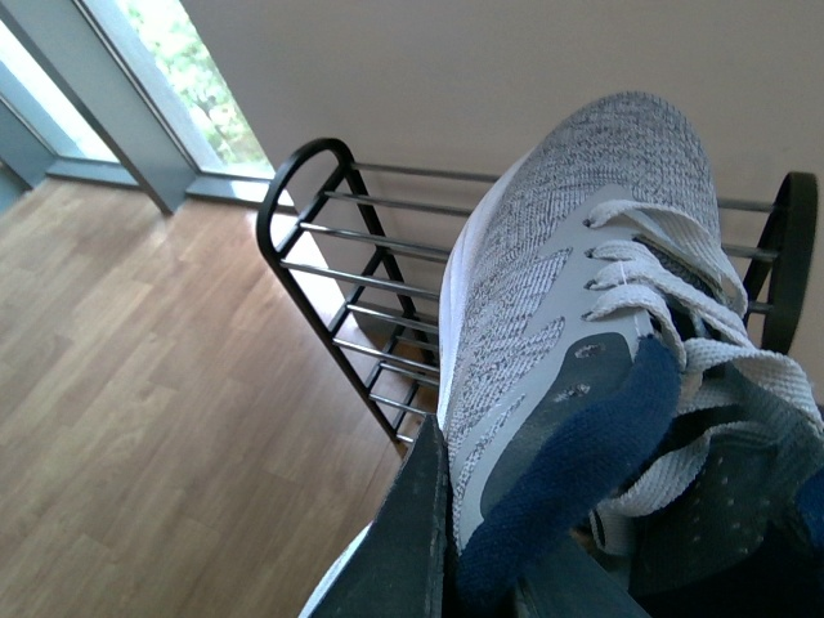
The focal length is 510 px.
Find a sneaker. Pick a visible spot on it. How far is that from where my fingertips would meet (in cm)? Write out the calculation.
Where the fingertips would meet: pixel (452, 430), depth: about 10.0 cm
Sneaker: pixel (596, 344), depth: about 8.4 cm
Forward = object depth - fingertip depth = 8.4 - 10.0 = -1.6 cm
Right of the fingertips: about 2.2 cm
Down from the fingertips: about -1.8 cm
Distance = sqrt(forward^2 + right^2 + down^2) = sqrt((-1.6)^2 + 2.2^2 + (-1.8)^2) = 3.3 cm
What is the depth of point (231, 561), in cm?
93.8
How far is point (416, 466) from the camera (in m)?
0.079
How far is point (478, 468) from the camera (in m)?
0.079
